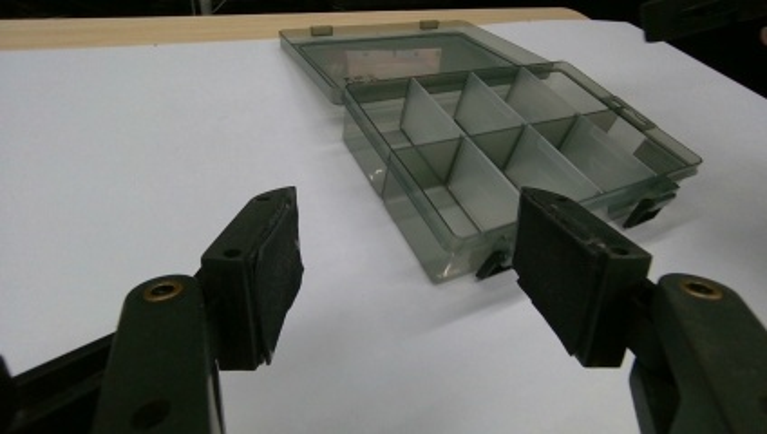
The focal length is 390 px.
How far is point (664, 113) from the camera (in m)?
0.376
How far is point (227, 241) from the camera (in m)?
0.078
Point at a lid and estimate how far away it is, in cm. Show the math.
Location: (348, 55)
Edges: (302, 66), (537, 54)
Apparent span = √((537 - 302)² + (66 - 54)²) = 235 px
Real span ≈ 20.7 cm
Depth = focal length × real span / apparent span = 390 × 20.7 / 235 = 34.4 cm
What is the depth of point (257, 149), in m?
0.252
